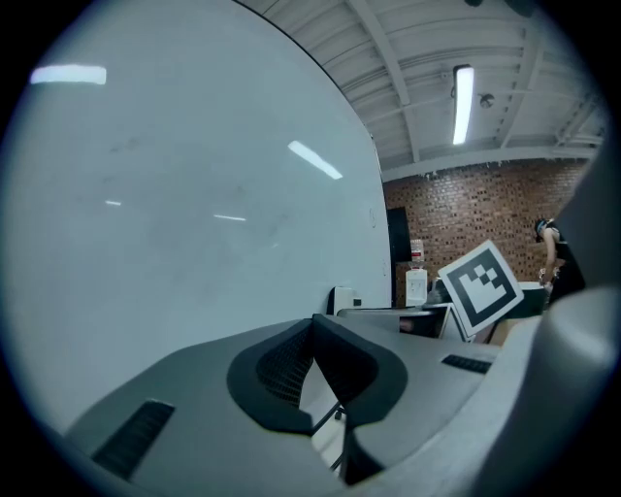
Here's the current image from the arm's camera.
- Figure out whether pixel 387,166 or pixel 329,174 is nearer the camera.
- pixel 329,174
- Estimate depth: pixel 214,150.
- 8.8 centimetres
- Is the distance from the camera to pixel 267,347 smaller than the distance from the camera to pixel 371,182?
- yep
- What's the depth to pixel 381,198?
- 46.1 centimetres
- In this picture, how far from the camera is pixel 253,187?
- 11.5 centimetres
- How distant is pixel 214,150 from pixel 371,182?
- 40.1 centimetres
